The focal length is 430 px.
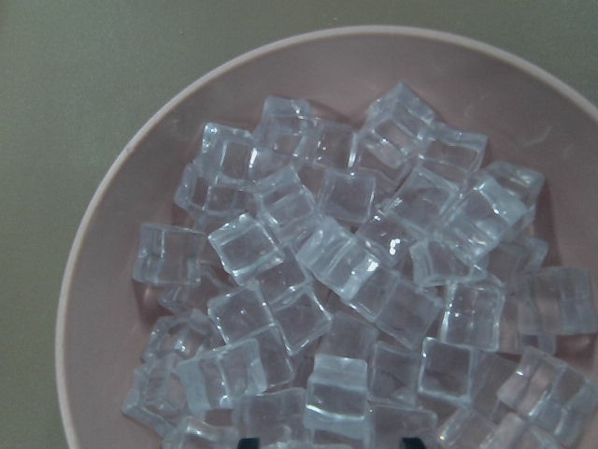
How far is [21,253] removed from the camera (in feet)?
0.883

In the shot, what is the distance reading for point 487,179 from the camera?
0.163m

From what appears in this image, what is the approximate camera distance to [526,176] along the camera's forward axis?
0.564 ft

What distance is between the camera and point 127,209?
0.543ft

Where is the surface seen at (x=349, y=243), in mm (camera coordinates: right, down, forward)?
(21, 7, 177)

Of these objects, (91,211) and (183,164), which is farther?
(183,164)

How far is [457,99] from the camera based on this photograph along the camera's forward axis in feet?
0.556

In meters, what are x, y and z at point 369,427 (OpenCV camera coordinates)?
(0.026, 0.075, 0.162)

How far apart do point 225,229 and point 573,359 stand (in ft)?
0.466

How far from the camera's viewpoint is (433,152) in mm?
179

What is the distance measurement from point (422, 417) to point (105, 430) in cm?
11.5

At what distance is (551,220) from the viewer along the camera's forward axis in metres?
0.172

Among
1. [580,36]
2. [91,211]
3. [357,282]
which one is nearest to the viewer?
[91,211]

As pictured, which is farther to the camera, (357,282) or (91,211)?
(357,282)

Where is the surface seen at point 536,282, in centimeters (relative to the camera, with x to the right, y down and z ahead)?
(9.0, 2.1, 16.5)

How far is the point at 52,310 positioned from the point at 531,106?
0.267 metres

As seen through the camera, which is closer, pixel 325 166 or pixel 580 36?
pixel 325 166

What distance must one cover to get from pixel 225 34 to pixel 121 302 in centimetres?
19.5

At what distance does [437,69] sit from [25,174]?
0.857 ft

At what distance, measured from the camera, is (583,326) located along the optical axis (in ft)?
0.518

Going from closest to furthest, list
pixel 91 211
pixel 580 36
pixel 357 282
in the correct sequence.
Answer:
1. pixel 91 211
2. pixel 357 282
3. pixel 580 36

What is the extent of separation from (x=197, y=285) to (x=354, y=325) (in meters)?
0.067

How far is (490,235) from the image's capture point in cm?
16.7
